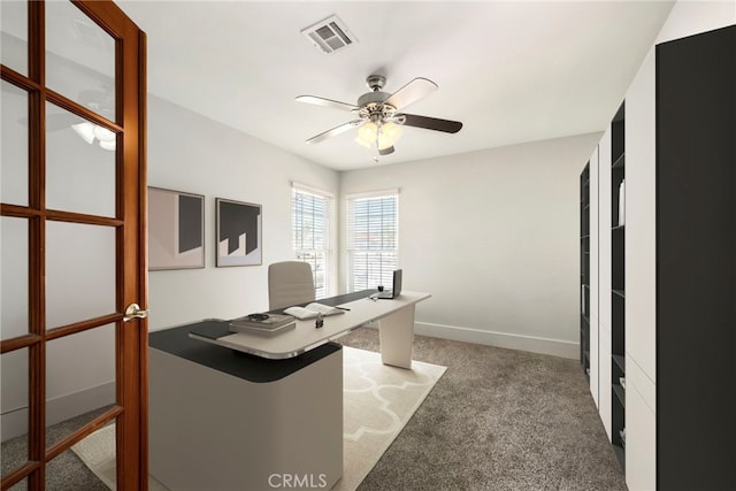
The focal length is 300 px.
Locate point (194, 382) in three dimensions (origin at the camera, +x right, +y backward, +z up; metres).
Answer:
(-0.83, -1.43, -0.66)

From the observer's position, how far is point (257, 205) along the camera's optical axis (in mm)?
3635

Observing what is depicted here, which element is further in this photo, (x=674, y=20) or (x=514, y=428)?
(x=514, y=428)

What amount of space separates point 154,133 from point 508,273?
13.7 ft

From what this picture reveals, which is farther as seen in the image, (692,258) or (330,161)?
(330,161)

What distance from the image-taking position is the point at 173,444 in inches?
60.4

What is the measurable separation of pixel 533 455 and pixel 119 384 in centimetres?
225

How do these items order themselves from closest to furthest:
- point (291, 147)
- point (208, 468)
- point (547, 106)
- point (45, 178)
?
point (45, 178) → point (208, 468) → point (547, 106) → point (291, 147)

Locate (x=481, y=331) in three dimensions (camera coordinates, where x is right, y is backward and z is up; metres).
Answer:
(1.54, -4.04, -1.17)

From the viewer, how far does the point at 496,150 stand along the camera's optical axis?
13.0ft

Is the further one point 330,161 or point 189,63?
point 330,161

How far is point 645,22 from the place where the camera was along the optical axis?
1.73 m

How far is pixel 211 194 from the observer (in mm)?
3141

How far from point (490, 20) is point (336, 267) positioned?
4.01m

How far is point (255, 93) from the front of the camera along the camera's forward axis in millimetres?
2576

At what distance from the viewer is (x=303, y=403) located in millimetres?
1383

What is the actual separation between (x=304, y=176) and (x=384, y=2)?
9.80ft

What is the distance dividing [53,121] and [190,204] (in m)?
2.12

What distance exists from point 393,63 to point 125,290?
2.09 metres

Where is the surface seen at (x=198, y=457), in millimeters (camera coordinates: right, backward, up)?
(-821, -1440, -1024)

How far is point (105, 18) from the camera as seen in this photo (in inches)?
43.0

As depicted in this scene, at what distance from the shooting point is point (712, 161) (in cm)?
106

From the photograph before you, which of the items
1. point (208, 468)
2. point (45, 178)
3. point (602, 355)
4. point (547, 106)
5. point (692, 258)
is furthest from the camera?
point (547, 106)
